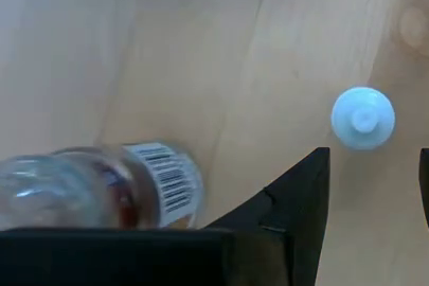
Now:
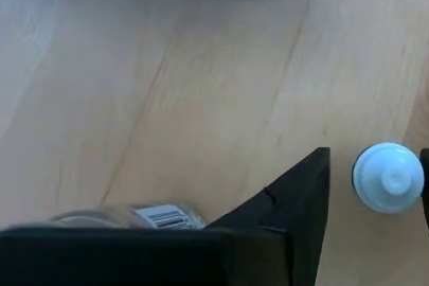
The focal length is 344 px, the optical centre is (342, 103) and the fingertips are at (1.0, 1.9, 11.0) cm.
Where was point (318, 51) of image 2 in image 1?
out of view
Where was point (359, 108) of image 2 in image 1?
[328, 51]
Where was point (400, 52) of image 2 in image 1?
out of view
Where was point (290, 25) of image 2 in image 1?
out of view
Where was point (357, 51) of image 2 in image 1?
out of view
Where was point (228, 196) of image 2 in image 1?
[210, 135]
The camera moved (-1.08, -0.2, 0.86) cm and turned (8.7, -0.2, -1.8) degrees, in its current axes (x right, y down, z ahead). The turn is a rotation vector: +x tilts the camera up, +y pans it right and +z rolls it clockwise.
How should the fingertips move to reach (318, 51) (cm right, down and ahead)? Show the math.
In image 1: out of view, so can't triangulate
Depth ≈ 12.7 cm
Right of the camera = (x − centre x) × depth / focal length = (318 − 342) × 12.7 / 344 = -0.9 cm
Down from the camera = (y − centre y) × depth / focal length = (51 − 103) × 12.7 / 344 = -1.9 cm
From the fingertips = (right, down, depth) − fingertips = (-0.9, -1.9, 12.7) − (1.0, 1.9, 11.0) = (-1.9, -3.8, 1.7) cm
Would closing now pinch that exact spot? no
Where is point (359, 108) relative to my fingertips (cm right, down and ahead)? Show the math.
In image 1: (328, 51)
Lens distortion: small
Corrected for the turn = (328, 51) rotated by (-8.7, 0.2, 1.8) degrees = (330, 103)
Shift in x = 330 − 359 = -29 px
Pixels from centre = 330 − 342 = -12 px
Depth = (focal length × move right − pixels from centre × move ahead) / shift = (344 × (-1.08) − (-12) × 0.86) / (-29) = (-371.52 − (-10.32)) / (-29) = -361.2 / (-29) = 12.5 cm
Right of the camera = (x − centre x) × depth / focal length = (359 − 342) × 12.5 / 344 = 0.6 cm
Down from the camera = (y − centre y) × depth / focal length = (108 − 103) × 12.5 / 344 = 0.2 cm
From the fingertips = (right, down, depth) − fingertips = (0.6, 0.2, 12.5) − (1.0, 1.9, 11.0) = (-0.4, -1.7, 1.5) cm
Would closing now pinch that exact spot? no
